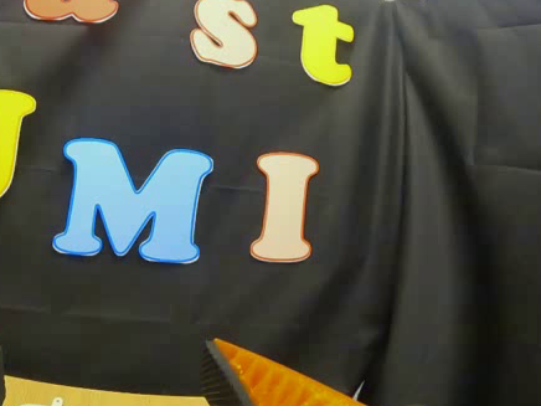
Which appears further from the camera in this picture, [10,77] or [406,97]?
[406,97]

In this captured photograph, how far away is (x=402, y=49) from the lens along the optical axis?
1133mm

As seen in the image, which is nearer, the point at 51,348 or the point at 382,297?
the point at 51,348

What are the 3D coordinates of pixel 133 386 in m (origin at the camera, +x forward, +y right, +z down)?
(0.853, -0.293, 0.524)

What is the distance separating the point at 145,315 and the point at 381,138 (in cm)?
82.0

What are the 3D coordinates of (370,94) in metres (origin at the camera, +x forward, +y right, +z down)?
(1.117, 0.318, -0.339)

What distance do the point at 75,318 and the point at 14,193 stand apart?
356 millimetres

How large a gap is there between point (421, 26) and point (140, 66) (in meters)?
0.872

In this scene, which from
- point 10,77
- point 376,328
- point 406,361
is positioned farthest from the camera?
point 376,328

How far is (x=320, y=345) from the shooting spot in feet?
3.375

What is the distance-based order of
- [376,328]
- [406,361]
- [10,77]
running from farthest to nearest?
[376,328]
[406,361]
[10,77]

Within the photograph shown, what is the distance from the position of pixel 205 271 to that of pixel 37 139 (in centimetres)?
51.3

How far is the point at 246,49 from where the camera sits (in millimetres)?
964

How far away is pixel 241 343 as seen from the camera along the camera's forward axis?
3.156 feet

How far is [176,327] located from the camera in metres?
0.893

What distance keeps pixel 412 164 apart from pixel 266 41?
1.771ft

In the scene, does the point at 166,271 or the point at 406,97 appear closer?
the point at 166,271

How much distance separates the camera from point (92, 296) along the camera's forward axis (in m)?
0.804

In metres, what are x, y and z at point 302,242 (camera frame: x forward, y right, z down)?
(1.016, 0.085, 0.112)

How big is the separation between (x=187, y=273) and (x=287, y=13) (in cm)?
84.4

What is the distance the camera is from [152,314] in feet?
2.840

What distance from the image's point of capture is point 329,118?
3.496 ft

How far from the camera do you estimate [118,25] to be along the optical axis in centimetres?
80.4
